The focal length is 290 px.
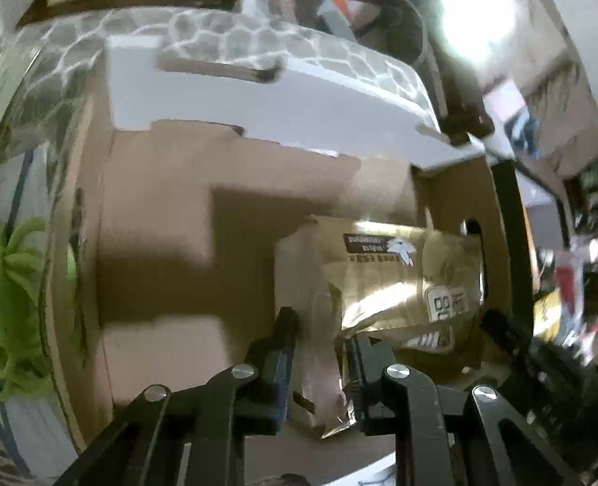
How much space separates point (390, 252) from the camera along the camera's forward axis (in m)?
0.118

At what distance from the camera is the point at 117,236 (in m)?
0.121

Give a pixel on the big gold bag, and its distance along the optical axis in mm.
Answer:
(406,284), 116 mm

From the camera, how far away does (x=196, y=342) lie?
0.129 m

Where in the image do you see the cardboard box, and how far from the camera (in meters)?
(158, 224), 0.131 meters

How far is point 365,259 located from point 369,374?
0.047 m

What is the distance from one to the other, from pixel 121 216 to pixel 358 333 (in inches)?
4.78

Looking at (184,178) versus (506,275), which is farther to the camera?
(506,275)

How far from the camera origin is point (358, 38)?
48.1 centimetres

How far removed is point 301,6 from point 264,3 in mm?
88

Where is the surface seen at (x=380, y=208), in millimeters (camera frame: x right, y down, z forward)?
(58, -24, 197)

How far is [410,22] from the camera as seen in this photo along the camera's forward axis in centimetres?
45.6

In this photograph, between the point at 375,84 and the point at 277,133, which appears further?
the point at 375,84

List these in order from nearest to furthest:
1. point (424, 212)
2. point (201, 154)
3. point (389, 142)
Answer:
point (201, 154) → point (389, 142) → point (424, 212)

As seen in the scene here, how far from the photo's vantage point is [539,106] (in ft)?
2.582

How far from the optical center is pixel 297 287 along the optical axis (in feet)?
0.393

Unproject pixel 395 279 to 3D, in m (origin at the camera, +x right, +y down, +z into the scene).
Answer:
(0.040, 0.015, 0.115)

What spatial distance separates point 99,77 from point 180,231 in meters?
0.084

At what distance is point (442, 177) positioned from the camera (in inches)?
8.38

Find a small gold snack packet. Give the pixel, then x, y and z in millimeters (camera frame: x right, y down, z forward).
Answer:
[317, 382], at (6, 53, 101)
